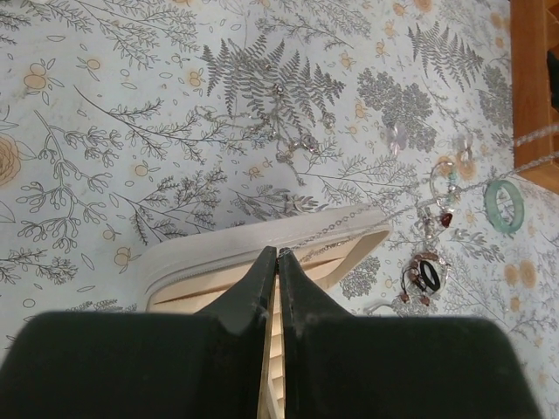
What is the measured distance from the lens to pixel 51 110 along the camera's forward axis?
242mm

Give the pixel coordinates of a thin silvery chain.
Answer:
(380, 220)

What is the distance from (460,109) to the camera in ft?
1.51

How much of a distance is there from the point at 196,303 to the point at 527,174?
1.710 ft

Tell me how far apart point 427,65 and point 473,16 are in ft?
0.54

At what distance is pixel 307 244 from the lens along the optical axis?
0.17 metres

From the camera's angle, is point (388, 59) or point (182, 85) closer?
point (182, 85)

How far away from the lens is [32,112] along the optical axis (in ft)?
0.78

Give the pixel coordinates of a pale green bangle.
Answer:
(506, 202)

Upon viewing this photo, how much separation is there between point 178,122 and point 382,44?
277 mm

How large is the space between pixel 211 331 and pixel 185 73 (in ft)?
0.98

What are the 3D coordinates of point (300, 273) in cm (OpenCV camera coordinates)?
(0.6, 2.0, 11.2)

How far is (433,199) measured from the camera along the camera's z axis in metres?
0.41

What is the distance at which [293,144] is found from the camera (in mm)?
330

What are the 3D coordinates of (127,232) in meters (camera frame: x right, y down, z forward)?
(-0.115, 0.014, 0.253)

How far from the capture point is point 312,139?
1.114ft

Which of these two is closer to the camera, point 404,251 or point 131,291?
point 131,291

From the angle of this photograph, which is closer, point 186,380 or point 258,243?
point 186,380

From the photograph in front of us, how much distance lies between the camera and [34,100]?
238 mm
